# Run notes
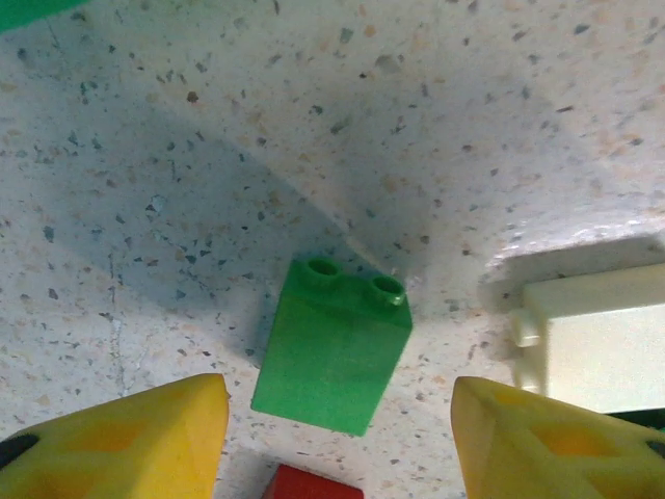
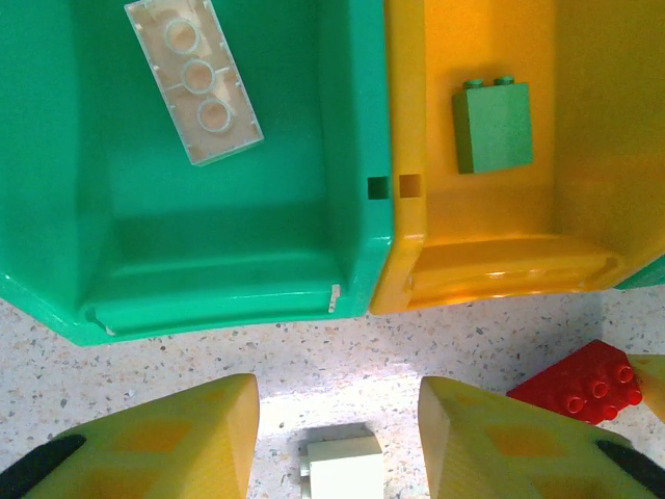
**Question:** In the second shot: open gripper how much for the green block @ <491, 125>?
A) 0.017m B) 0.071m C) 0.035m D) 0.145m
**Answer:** C

